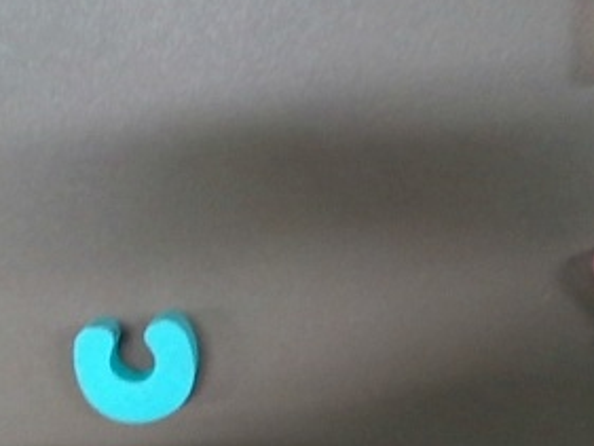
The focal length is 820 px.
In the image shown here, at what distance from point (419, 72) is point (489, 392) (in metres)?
0.067

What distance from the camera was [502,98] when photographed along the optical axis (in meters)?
0.160

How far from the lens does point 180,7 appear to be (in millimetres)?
156

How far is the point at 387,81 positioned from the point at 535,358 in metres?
0.064

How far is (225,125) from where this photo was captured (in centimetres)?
16.0

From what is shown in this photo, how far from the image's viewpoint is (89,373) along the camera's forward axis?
16.2 centimetres

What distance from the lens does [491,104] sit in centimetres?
16.0

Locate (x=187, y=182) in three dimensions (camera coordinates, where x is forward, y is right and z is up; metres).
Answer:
(0.162, -0.022, 0.008)

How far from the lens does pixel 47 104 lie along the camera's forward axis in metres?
0.159

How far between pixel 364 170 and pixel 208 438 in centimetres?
6.5

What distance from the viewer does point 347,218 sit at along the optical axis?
0.165 metres

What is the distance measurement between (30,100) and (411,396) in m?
0.098

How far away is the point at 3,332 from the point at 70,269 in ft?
0.068

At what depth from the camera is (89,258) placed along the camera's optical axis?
0.542 feet

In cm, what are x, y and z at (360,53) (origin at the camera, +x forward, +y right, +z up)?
(15.8, 1.2, 3.2)

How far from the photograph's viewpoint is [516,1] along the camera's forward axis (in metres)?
0.157

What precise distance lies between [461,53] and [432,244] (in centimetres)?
3.7

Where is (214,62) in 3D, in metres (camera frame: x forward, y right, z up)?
(0.158, -0.016, 0.031)
